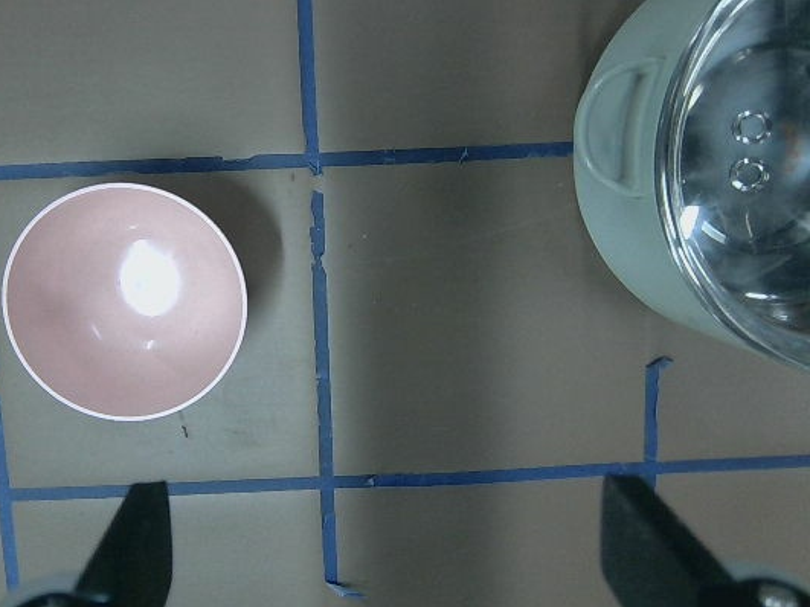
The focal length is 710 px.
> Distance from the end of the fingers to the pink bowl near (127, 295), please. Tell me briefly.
Distance is 36.5cm.
